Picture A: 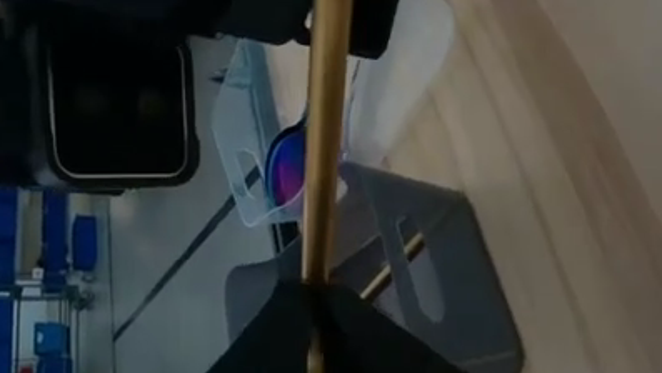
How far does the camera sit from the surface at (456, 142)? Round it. 34 cm
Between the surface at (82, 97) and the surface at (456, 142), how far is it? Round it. 24 cm
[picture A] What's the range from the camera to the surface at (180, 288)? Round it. 318 cm
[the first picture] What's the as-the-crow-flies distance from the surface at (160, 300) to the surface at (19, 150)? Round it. 359 cm
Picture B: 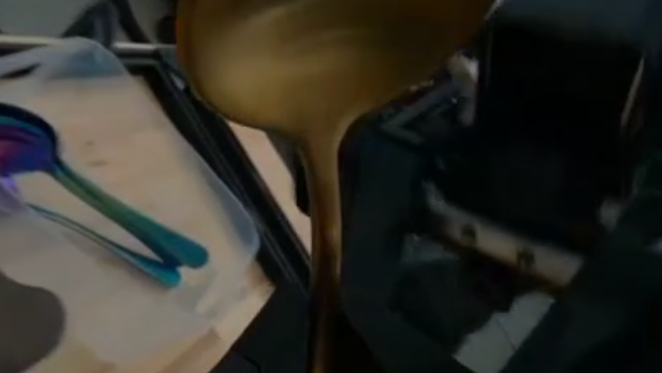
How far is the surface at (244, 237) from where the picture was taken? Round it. 55 cm
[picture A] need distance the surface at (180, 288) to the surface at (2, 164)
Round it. 320 cm
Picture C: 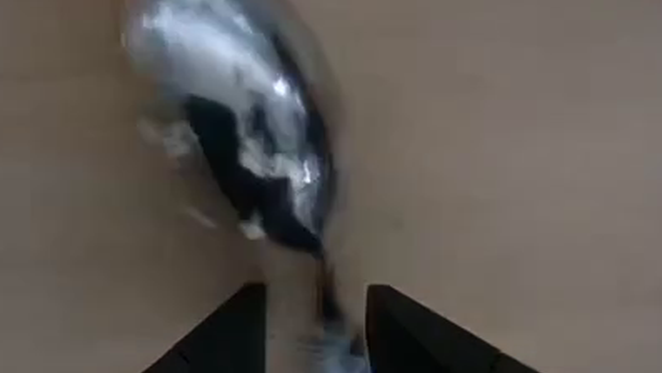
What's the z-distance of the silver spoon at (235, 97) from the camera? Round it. 9 cm
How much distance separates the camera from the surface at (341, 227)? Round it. 11 cm
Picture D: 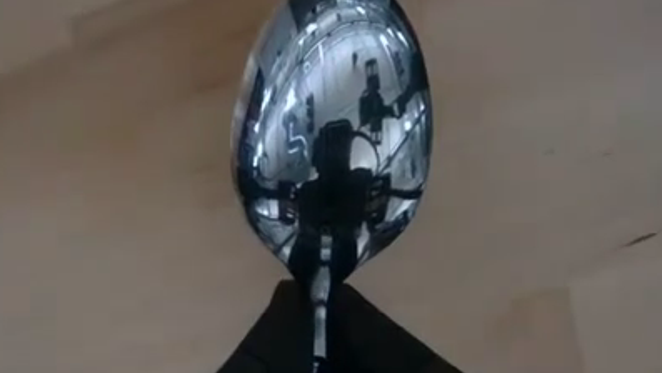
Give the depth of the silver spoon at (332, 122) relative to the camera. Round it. 10 cm
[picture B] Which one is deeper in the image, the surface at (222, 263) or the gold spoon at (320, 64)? The surface at (222, 263)
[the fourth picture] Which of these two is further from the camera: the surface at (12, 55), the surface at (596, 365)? The surface at (596, 365)
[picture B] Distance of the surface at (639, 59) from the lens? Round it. 16 cm
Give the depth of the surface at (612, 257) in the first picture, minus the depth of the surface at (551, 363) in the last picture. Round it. 11 cm
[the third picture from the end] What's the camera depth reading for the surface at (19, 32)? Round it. 164 cm
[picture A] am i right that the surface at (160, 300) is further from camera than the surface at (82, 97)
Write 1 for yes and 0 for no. 1
